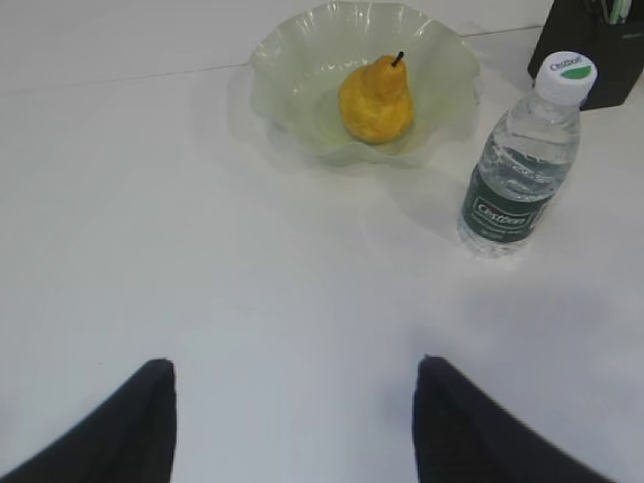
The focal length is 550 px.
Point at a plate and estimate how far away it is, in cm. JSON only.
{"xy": [296, 66], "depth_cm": 57.4}
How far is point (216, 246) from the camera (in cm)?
48.6
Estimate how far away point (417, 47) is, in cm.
57.0
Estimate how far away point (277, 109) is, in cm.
53.1
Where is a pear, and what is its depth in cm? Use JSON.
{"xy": [376, 99], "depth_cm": 49.6}
